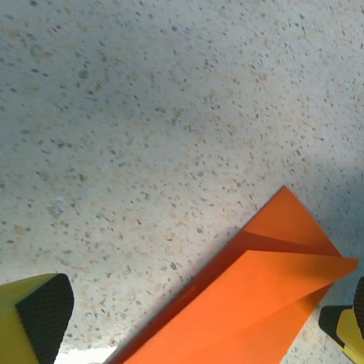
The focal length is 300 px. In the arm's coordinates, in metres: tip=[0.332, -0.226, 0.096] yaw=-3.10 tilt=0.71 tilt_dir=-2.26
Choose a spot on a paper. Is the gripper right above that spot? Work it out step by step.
Paper: pixel (261, 296)
Spot straight below the gripper: (139, 246)
Gap right in the image ≈ 0.076 m
Gap up in the image ≈ -0.035 m
Image right, in the arm's axes = (cos(yaw), sin(yaw)) = (cos(-3.10), sin(-3.10)) = (-0.999, -0.042)
Image up, in the arm's axes = (-sin(yaw), cos(yaw)) = (0.042, -0.999)
Move = gap right × image right + gap up × image up = 0.076 × (-0.999, -0.042) + (-0.035) × (0.042, -0.999) = (-0.077, 0.032) m
Goal = tip + move = (0.332, -0.226) + (-0.077, 0.032) = (0.255, -0.194) m
Distance to move = √((-0.077)² + 0.032²) = 0.083 m
Lined up (within 0.02 m)? 0.083 ≥ 0.02, so no
